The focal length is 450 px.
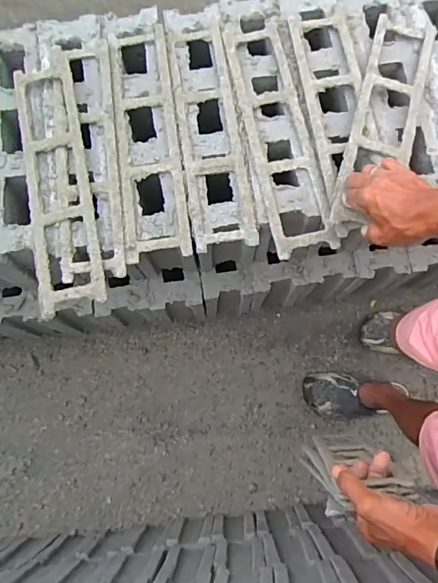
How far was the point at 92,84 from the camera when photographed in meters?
0.689

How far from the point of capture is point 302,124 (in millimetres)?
659

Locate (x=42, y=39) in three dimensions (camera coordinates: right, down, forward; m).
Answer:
(-0.282, -0.403, 0.714)

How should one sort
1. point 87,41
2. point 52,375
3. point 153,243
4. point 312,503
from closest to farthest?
point 153,243 < point 87,41 < point 312,503 < point 52,375

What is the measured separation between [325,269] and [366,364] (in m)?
0.544

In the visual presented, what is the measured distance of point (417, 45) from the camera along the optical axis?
2.276 ft

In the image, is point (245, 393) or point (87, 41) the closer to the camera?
point (87, 41)

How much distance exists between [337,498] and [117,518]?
0.856 metres

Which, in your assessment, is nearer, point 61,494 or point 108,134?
point 108,134

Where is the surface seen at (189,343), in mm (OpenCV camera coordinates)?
(-84, 146, 1289)

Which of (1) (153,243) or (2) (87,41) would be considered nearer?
(1) (153,243)

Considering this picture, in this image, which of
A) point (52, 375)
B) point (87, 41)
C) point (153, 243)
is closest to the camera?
point (153, 243)

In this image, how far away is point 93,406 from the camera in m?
1.271

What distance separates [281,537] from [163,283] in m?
0.591

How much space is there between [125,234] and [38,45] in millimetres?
359

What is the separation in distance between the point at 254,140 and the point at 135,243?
23.0cm

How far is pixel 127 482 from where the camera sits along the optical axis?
1.223 metres

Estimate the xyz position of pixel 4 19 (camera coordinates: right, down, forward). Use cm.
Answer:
(-76.2, -97.0, 159.1)

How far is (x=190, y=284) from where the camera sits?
2.749 feet

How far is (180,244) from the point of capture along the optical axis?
62.9 cm

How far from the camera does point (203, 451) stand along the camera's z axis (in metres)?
1.230

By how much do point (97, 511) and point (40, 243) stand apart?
2.833 ft

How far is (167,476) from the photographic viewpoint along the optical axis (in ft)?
4.024
